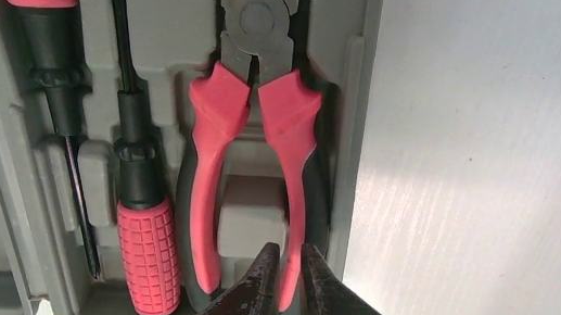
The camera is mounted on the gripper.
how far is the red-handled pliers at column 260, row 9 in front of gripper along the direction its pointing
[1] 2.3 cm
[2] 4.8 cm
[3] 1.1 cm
2
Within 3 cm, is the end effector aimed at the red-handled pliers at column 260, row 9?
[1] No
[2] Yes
1
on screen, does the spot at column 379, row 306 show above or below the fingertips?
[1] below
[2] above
1
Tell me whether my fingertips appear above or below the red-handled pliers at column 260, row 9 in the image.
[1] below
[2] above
1
